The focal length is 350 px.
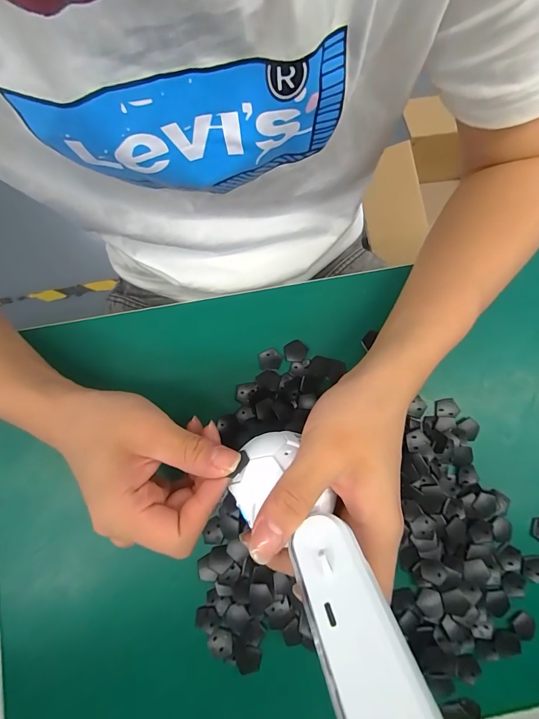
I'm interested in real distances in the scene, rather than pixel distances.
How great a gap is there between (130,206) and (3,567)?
1.000 ft

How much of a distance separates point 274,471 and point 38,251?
3.857 feet

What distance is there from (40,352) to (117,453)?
131 mm

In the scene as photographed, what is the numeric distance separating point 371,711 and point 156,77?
0.298 metres

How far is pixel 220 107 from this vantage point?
0.213 m

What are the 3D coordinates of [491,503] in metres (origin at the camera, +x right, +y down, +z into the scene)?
(0.172, 0.111, 0.268)

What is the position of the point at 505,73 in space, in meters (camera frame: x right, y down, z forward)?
(0.138, -0.167, 0.202)

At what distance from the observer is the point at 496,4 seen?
17.6cm

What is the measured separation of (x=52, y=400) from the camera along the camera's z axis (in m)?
0.211

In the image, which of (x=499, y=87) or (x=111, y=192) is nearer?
(x=499, y=87)

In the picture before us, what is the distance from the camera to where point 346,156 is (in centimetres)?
29.9

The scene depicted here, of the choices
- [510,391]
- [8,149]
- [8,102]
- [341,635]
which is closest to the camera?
[341,635]

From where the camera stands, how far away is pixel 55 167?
248 millimetres

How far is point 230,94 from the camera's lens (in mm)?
207

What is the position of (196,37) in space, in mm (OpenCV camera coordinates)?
(-37, -162, 174)

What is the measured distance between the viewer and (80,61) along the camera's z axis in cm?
17.5

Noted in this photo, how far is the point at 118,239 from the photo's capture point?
0.374 meters

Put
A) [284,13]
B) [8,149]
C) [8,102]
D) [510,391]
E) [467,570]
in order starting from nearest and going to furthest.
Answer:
[284,13] → [8,102] → [8,149] → [467,570] → [510,391]

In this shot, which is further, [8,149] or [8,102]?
[8,149]

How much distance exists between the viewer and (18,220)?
102.9cm

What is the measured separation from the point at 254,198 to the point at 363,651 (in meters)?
0.335

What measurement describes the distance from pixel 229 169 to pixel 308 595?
0.865ft
